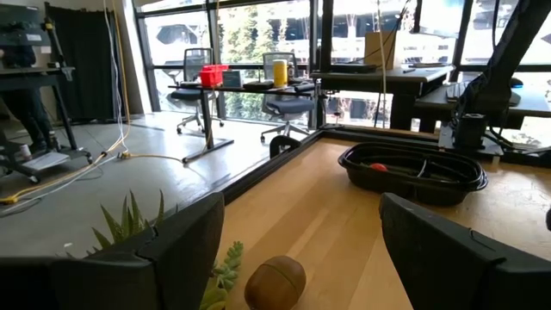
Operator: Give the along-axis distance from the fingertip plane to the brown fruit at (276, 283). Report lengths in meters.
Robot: 0.106
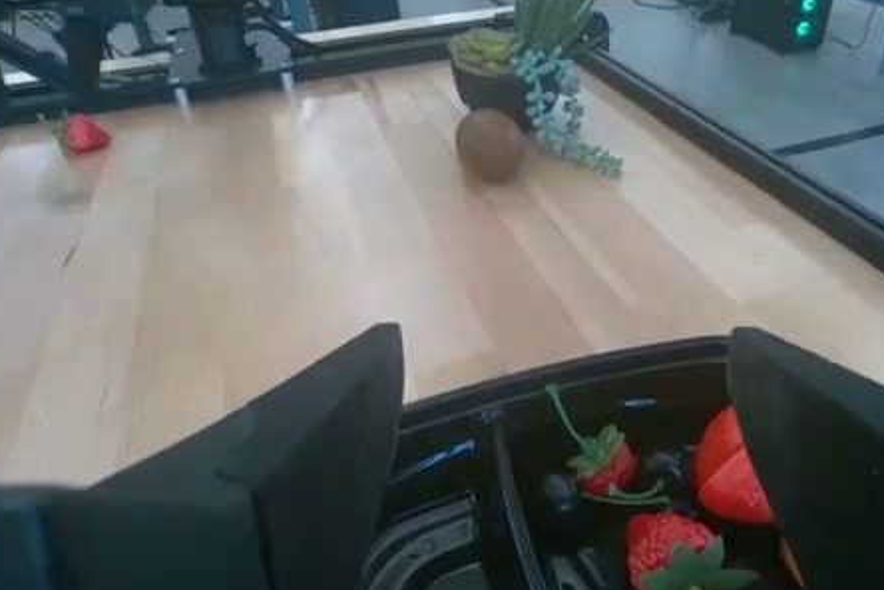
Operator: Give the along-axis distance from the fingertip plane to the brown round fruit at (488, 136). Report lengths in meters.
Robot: 0.393
